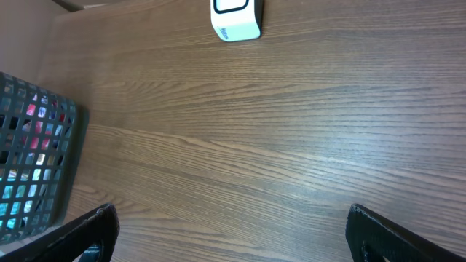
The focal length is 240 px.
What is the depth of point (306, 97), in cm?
40.5
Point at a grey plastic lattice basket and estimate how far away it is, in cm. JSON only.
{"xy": [42, 118], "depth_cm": 52.6}
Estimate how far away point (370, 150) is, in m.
0.348
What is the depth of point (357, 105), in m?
0.368
